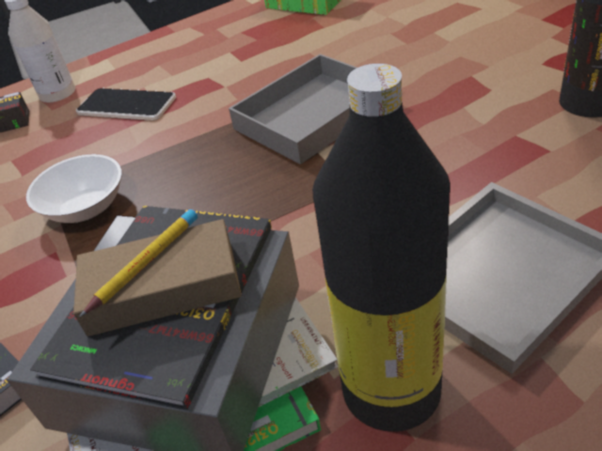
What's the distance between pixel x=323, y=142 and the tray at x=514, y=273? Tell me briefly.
About 0.315 metres.
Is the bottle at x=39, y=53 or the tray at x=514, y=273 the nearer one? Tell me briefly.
Closer: the tray
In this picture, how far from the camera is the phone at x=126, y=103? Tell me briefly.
Close to 0.975 metres.
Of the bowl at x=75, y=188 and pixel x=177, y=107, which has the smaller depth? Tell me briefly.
The bowl at x=75, y=188 is closest.
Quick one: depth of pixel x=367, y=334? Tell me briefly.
Close to 0.442 metres.
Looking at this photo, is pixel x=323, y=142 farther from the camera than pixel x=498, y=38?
nope
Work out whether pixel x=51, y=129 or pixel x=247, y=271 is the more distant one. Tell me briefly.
Probably pixel x=51, y=129.
